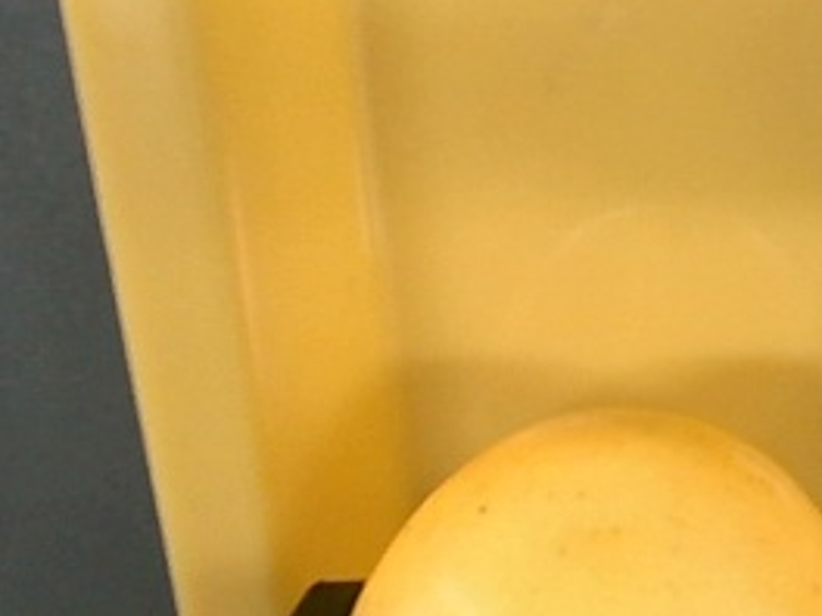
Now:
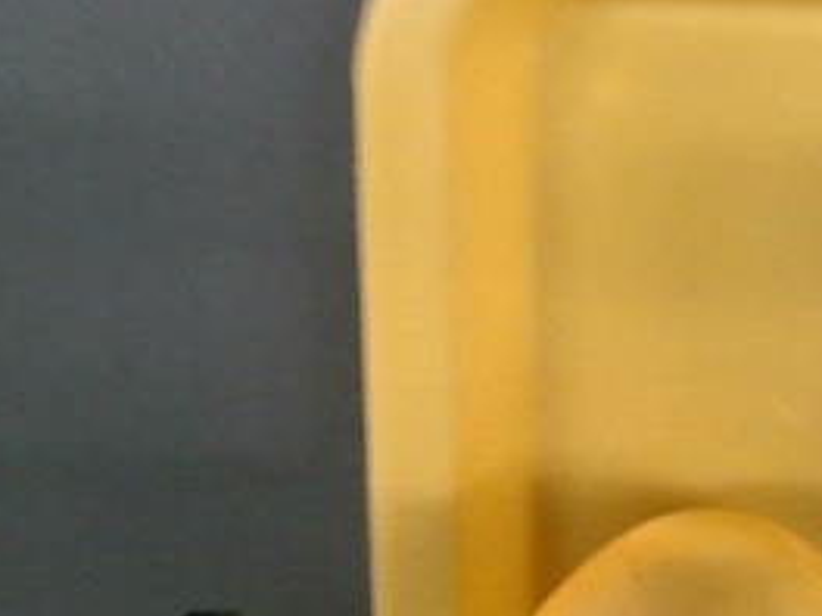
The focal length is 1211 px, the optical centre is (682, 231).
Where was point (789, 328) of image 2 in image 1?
[725, 85]
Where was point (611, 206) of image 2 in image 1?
out of view
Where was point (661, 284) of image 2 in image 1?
[539, 32]
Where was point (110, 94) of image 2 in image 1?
out of view
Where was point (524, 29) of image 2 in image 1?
out of view
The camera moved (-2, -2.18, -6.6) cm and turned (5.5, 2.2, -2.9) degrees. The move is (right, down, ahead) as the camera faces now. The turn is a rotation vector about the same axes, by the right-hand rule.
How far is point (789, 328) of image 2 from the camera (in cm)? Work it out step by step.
In image 1: (725, 85)
Lens distortion: small
With the camera's turn undone = (725, 85) rotated by (-5.5, -2.2, 2.9) degrees = (683, 203)
Disparity in y = 203 - 328 = -125 px
Pixels from centre = 203 - 231 = -28 px
Depth = (focal length * move down - pixels from centre * move ahead) / disparity = (1211 * (-2.18) - (-28) * (-6.6)) / (-125) = (-2639.98 - 184.8) / (-125) = -2824.78 / (-125) = 22.6 cm
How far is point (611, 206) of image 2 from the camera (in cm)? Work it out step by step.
In image 1: out of view, so can't triangulate
Depth: about 22.2 cm
